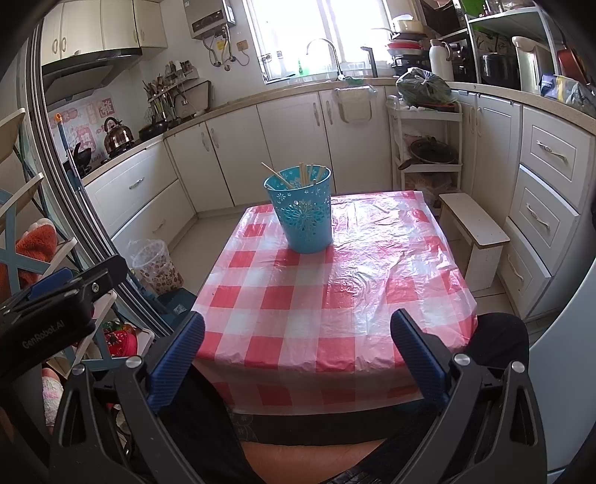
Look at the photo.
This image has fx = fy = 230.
- I want the one farther from the camera, point (364,286) or point (475,231).
[A] point (475,231) [B] point (364,286)
- [A]
- I'd like to know the distance between point (174,382) and the red-checked tablecloth near (317,298).
[A] 0.694 m [B] 0.329 m
- [B]
- What distance is the red-checked tablecloth near (317,298) from the camera at?
[A] 0.242 m [B] 0.391 m
- [B]
- Which is further off, point (454,82) or point (174,382)?
[A] point (174,382) [B] point (454,82)
- [B]
- Please report the distance between the lens and point (370,129).
[A] 1.112 m [B] 1.689 m
- [A]
- Is point (323,82) nearer to the camera than point (351,156), or the other way round?
[A] point (351,156) [B] point (323,82)
- [B]
